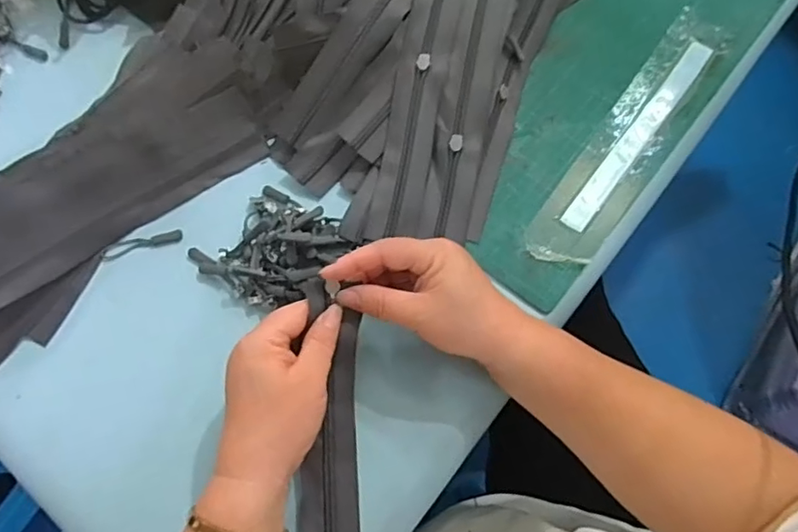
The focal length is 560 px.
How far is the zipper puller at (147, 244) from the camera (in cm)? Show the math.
Edges: (102, 254), (182, 233)
True span: about 6.7 cm
Span in pixels = sqrt((182 - 102)^2 + (254 - 233)^2) = 83 px
Depth = focal length * true span / span in pixels = 560 * 6.7 / 83 = 45.2 cm
